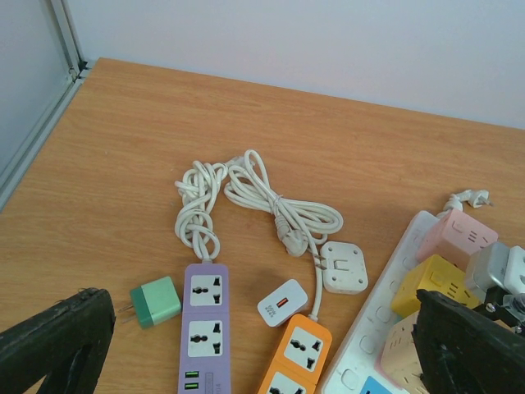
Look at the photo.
After spinning the image half a turn, is the green charger on the left-hand side?
No.
Suppose the left side of the image were blacked out. Would the green charger be hidden?
Yes.
To separate the purple strip from the gripper, is it good advice to move the purple strip toward the camera image's right?
No.
Which side of the gripper, right or left, faces away from the purple strip in the camera image?
Right.
